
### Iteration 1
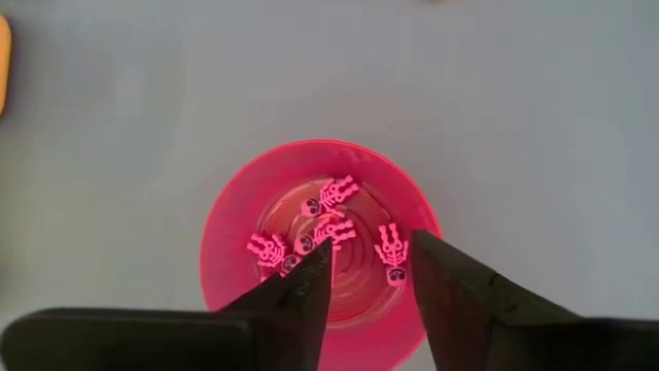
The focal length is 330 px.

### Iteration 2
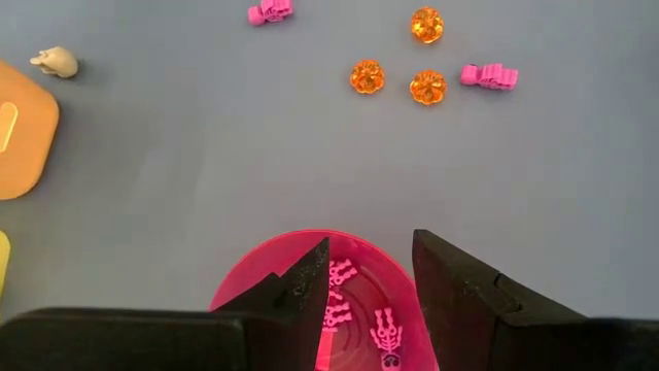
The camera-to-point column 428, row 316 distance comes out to 90 mm.
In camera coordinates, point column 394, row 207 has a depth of 219 mm.

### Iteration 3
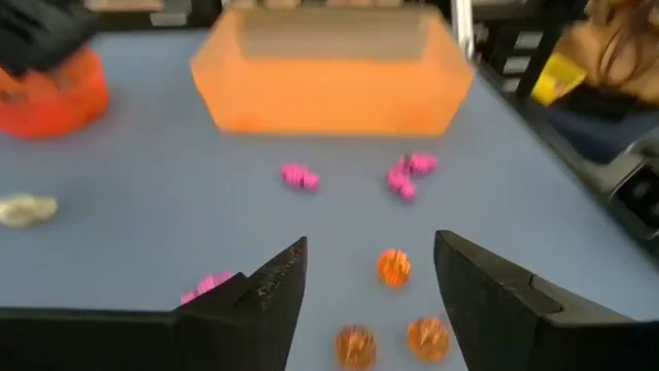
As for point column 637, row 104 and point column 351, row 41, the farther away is point column 637, row 104.
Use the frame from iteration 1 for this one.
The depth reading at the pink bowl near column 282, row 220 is 198 mm.
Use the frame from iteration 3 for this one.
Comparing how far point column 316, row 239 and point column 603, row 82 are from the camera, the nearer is point column 316, row 239.
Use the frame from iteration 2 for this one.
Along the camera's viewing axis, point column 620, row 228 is 203 mm out.
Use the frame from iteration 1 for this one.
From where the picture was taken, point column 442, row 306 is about 78 mm away.
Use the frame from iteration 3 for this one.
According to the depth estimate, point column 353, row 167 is 299 mm from the camera.
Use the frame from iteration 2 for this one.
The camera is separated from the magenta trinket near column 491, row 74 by 215 mm.
